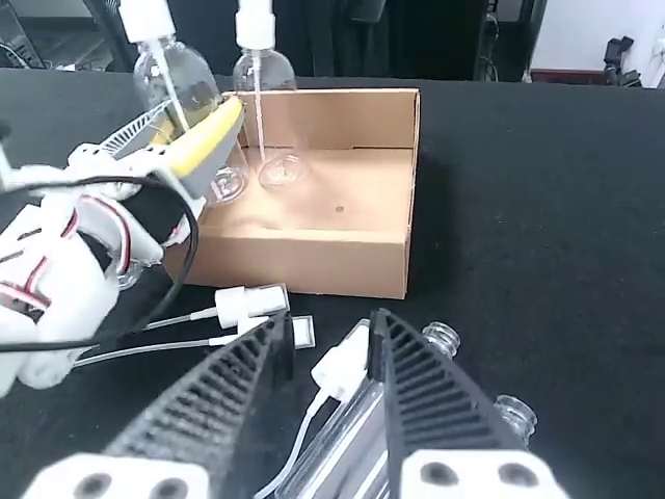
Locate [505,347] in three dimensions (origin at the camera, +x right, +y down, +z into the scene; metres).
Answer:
(0.096, 0.055, 0.251)

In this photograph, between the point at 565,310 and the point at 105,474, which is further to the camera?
the point at 565,310

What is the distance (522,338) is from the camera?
25.4 cm

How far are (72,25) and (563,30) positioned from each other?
2037 mm

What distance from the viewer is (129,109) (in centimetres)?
43.3

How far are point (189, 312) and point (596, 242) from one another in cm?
25.3

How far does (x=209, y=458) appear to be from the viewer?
3.27 inches

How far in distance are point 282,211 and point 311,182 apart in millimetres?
34

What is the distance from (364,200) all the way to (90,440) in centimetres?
21.6

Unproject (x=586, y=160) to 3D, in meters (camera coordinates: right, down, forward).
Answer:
(0.183, -0.059, 0.331)

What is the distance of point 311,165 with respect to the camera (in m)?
0.357

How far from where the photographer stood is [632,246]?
283 millimetres

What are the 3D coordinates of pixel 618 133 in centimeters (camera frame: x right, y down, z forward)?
(21.4, -8.2, 34.5)

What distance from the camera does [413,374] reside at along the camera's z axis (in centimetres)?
10.2

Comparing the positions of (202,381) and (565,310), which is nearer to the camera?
(202,381)

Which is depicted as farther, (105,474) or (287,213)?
(287,213)

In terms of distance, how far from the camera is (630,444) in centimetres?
21.6

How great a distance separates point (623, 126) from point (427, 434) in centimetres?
35.2

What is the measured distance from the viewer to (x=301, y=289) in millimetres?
286

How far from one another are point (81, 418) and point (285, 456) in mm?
114

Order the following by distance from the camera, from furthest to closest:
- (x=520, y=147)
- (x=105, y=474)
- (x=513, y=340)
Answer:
1. (x=520, y=147)
2. (x=513, y=340)
3. (x=105, y=474)

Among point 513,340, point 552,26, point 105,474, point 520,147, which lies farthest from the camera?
point 552,26

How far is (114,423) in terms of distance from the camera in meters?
0.249
